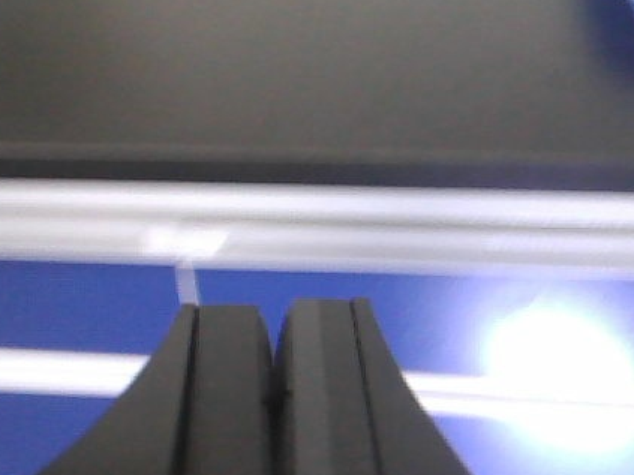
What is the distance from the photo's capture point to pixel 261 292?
1.584 ft

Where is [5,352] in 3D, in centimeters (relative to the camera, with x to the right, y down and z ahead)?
(-22.9, 8.5, 54.5)

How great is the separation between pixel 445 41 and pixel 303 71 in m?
0.099

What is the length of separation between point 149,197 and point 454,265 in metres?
0.185

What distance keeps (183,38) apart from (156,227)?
138mm

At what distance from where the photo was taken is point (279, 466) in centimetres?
8.8

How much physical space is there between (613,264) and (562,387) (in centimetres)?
13.0

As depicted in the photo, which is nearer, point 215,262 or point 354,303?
point 354,303

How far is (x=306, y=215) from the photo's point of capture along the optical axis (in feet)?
1.386

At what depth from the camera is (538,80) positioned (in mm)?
437

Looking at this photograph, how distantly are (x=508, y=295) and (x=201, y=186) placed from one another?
8.07 inches

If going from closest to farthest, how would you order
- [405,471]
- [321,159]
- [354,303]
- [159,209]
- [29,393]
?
[405,471]
[354,303]
[321,159]
[159,209]
[29,393]

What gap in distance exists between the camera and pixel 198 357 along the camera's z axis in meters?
0.106

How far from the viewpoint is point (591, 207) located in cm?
40.0

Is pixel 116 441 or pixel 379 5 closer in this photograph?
pixel 116 441

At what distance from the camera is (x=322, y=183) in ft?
1.312

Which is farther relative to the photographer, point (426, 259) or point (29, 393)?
point (29, 393)

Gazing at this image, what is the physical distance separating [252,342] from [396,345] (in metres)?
0.410

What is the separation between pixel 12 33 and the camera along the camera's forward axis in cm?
50.2

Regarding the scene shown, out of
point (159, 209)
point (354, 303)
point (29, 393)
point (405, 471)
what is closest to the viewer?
point (405, 471)

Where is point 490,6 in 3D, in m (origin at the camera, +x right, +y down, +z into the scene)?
(0.122, -0.162, 0.515)

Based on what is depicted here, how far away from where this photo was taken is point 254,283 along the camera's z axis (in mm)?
480

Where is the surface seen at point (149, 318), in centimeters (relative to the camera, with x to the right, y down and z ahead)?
(-11.6, 5.6, 51.2)
